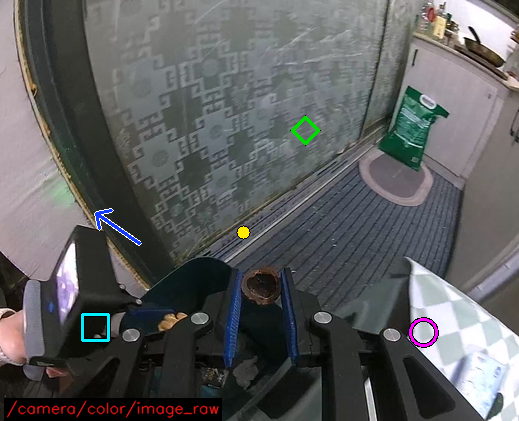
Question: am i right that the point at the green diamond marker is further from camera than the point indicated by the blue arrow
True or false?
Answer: true

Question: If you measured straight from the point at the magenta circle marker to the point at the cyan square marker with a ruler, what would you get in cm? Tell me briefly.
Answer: Just about 23.6 cm.

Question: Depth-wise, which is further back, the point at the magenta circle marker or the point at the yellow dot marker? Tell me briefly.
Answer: The point at the yellow dot marker is further.

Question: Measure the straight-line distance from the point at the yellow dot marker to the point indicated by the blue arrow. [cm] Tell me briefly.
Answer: Best guess: 41.1 cm.

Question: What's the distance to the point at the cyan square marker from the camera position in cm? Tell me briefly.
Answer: 10.8 cm or so.

